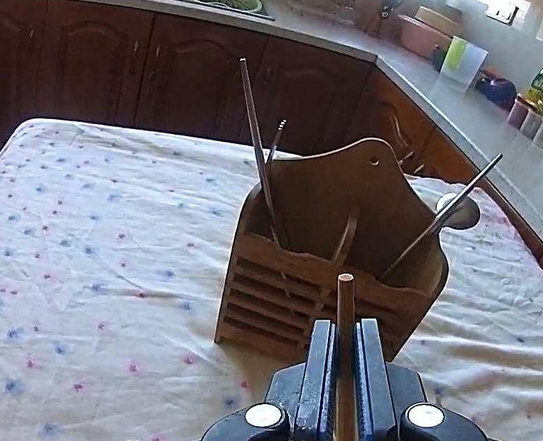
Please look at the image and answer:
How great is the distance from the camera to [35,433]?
243 millimetres

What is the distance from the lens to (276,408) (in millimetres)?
78

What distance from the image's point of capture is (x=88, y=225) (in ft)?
1.392

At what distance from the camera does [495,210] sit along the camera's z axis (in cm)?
71.3

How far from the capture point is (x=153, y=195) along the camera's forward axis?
0.494 m

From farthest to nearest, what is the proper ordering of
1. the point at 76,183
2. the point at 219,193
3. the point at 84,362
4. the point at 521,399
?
the point at 219,193 > the point at 76,183 > the point at 521,399 > the point at 84,362

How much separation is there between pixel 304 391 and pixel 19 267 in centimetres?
35.9

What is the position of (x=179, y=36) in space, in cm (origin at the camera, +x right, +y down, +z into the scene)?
(-29.4, -55.1, 122.9)

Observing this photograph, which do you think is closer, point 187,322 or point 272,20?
point 187,322

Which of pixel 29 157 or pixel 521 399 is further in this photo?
pixel 29 157

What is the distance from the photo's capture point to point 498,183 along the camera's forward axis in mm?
743

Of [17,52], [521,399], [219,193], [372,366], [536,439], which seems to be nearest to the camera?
[372,366]

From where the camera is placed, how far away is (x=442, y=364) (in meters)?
0.394

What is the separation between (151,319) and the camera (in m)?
0.355

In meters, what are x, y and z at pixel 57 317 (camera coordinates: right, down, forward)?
(-0.179, 0.078, 0.326)

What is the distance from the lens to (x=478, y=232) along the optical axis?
634 millimetres

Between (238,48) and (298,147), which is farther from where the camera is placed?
(298,147)

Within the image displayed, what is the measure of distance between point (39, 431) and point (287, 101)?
1.292m

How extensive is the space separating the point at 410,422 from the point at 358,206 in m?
0.270

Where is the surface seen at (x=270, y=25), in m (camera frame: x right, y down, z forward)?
(-0.019, -0.589, 1.243)

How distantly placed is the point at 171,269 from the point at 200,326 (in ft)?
0.231

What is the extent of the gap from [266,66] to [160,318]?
44.11 inches

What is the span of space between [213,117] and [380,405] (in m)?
1.401
